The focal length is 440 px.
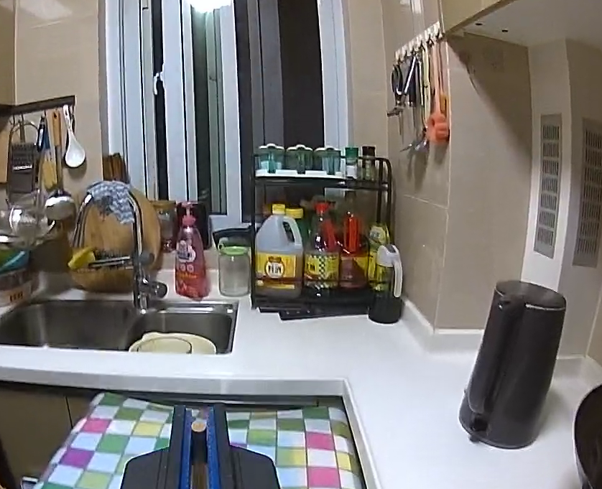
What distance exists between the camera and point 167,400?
0.81m

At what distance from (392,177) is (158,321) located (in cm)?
79.4

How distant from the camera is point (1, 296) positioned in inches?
43.09

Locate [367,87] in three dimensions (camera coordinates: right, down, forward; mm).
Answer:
(222, -484, 1305)

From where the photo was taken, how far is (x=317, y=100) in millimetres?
1386

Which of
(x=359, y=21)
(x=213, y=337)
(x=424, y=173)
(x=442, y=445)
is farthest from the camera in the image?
(x=359, y=21)

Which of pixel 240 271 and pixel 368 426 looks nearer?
pixel 368 426

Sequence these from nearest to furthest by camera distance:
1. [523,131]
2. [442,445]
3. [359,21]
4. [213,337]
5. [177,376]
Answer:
[442,445]
[177,376]
[523,131]
[213,337]
[359,21]

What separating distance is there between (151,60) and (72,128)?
35.5 centimetres

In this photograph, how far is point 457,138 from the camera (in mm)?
876

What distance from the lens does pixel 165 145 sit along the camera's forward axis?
1.39 m

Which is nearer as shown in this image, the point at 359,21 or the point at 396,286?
the point at 396,286

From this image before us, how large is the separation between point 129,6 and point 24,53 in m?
0.39

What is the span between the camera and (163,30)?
131.9 centimetres

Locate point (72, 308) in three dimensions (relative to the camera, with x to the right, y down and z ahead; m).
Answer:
(-0.685, 0.183, 1.191)

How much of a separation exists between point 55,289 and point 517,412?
4.443 ft

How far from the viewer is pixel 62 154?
1.23m

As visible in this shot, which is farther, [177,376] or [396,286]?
[396,286]

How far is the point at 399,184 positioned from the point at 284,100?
0.46 m

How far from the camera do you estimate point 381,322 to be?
45.22 inches

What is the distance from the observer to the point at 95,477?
54.8cm

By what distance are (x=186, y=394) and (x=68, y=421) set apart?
293 millimetres

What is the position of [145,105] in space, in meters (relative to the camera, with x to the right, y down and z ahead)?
(-0.495, -0.483, 1.370)
